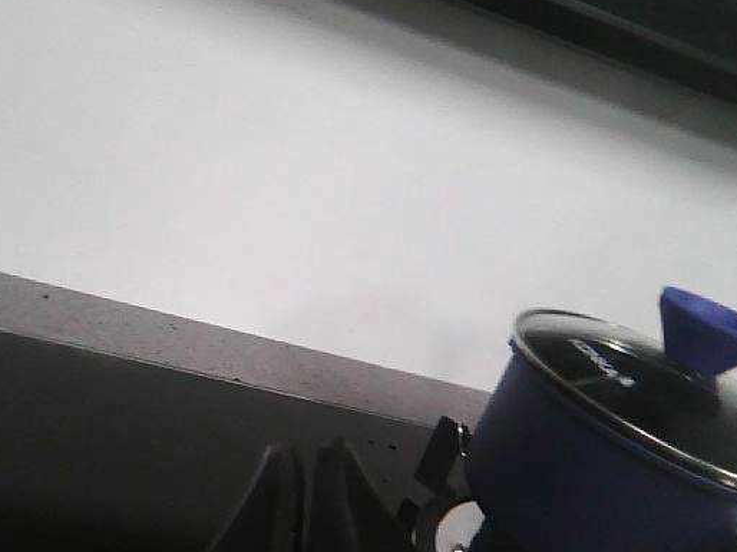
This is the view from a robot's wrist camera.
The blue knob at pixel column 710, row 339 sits 11 in from the gripper's fingertips.
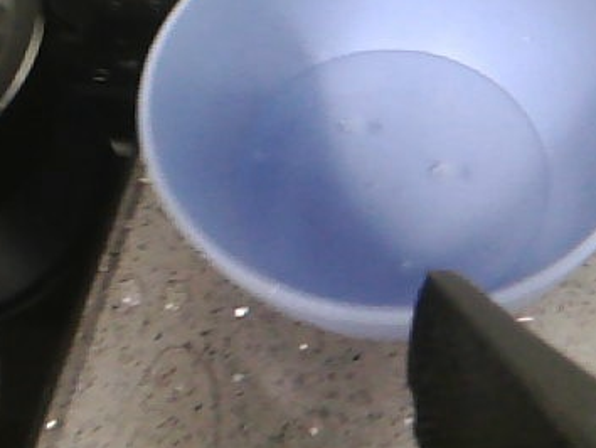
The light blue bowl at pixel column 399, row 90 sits 8 in from the gripper's fingertips.
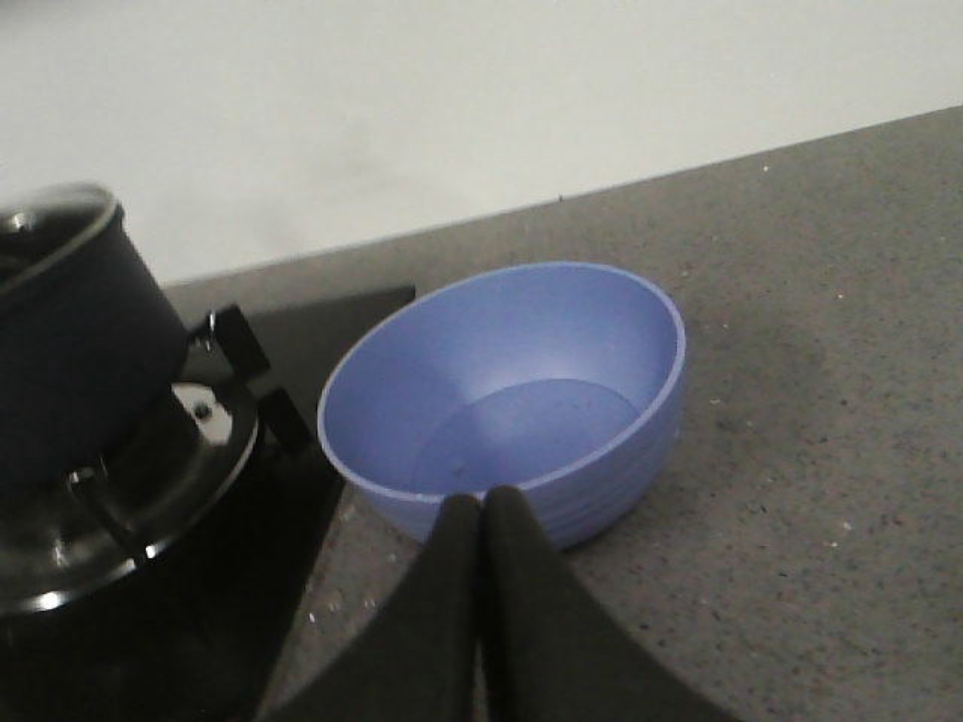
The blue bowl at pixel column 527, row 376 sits 10 in from the gripper's fingertips.
